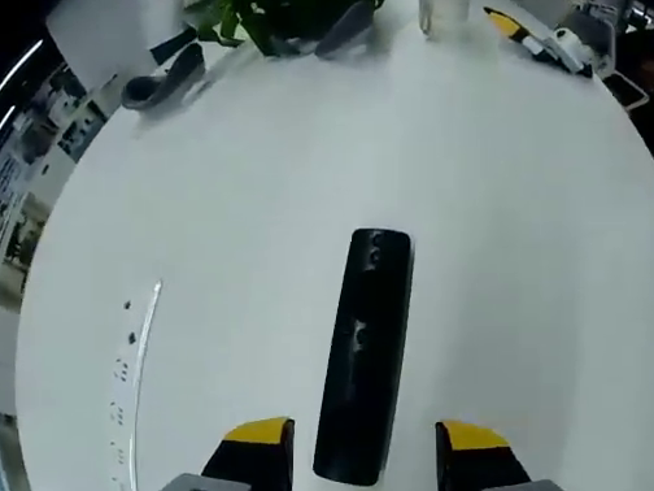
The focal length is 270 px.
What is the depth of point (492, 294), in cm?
15.9
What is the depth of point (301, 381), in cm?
15.0
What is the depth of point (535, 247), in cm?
16.6
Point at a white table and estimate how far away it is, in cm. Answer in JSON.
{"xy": [523, 277], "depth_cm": 16.0}
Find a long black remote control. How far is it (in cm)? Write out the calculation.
Position in the image: (362, 353)
Edge pixels: (329, 351), (401, 362)
Size in pixels = √((401 − 329)² + (362 − 351)²) = 73 px
True size ≈ 3.9 cm
Depth = focal length × true size ÷ size in pixels = 270 × 3.9 ÷ 73 = 14.4 cm
